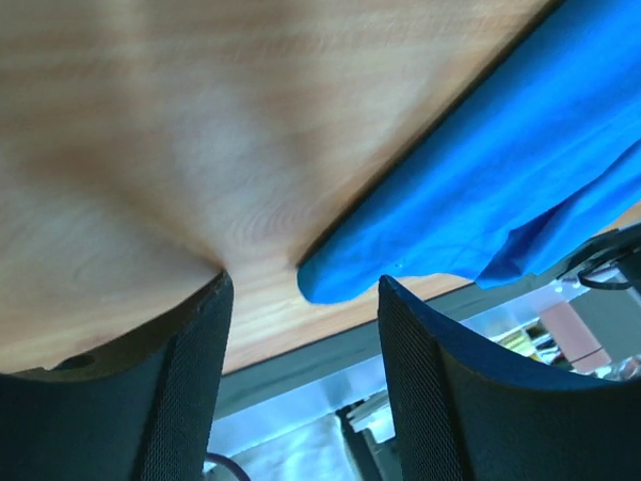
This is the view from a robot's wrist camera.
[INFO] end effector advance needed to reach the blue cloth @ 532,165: 2.5cm
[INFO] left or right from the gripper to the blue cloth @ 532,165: right
